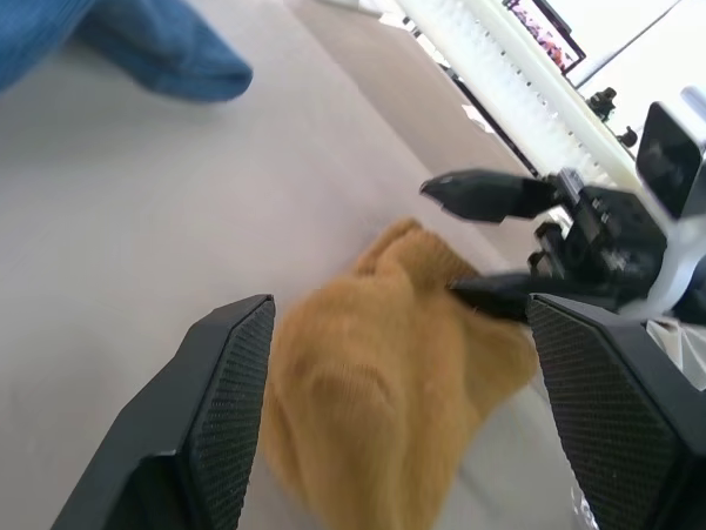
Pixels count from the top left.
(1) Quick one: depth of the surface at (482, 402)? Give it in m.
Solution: 0.187 metres
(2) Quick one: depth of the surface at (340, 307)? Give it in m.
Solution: 0.154 metres
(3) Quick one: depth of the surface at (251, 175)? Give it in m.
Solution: 0.198 metres
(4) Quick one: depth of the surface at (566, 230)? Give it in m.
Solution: 0.250 metres
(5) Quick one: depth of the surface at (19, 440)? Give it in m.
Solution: 0.094 metres
